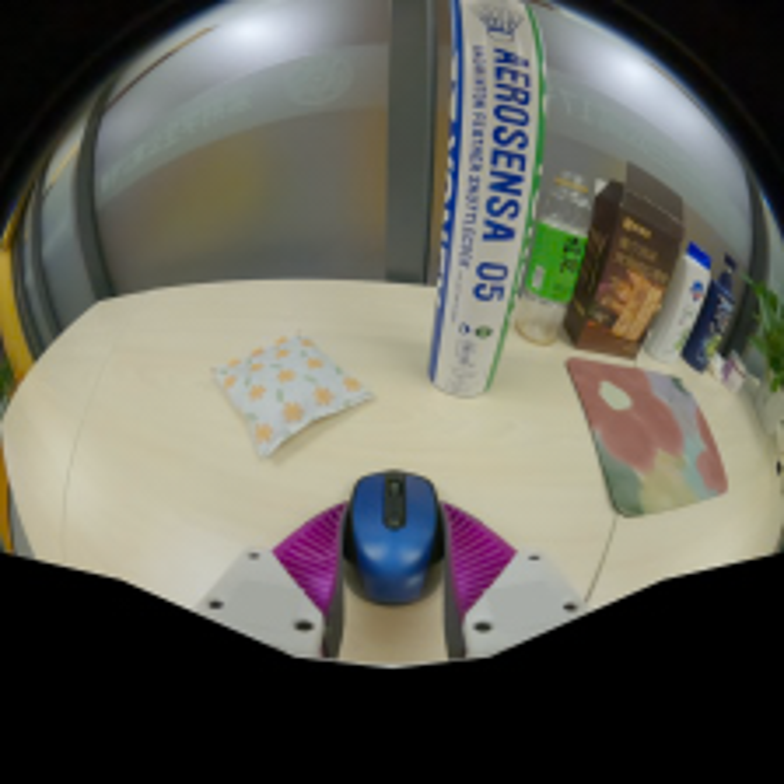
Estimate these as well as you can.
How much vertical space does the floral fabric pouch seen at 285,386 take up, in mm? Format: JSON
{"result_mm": 28}
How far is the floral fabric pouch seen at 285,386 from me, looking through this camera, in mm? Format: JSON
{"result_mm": 243}
